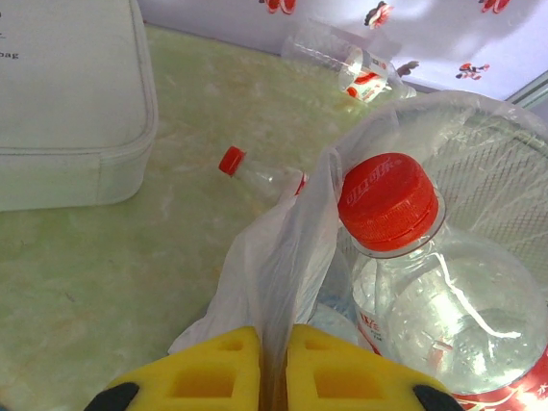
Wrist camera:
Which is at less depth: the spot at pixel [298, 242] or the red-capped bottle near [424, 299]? the spot at pixel [298, 242]
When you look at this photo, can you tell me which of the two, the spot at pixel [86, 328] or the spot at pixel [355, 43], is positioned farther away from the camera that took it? the spot at pixel [355, 43]
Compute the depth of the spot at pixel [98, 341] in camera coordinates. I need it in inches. roughly 12.5in
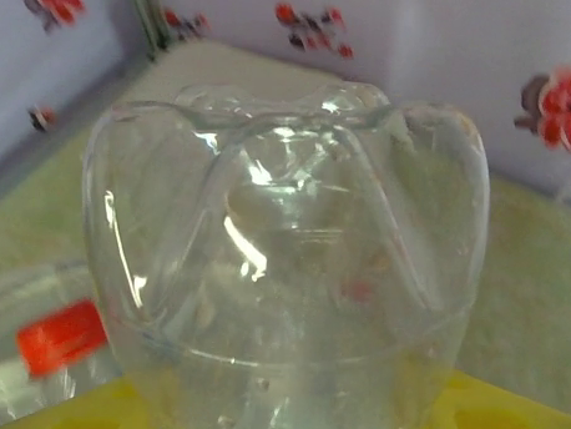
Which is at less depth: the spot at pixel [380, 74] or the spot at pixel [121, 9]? the spot at pixel [380, 74]
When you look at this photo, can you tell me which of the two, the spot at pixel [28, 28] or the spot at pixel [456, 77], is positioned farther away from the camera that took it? the spot at pixel [28, 28]
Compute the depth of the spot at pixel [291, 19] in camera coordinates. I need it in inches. roughly 23.9in
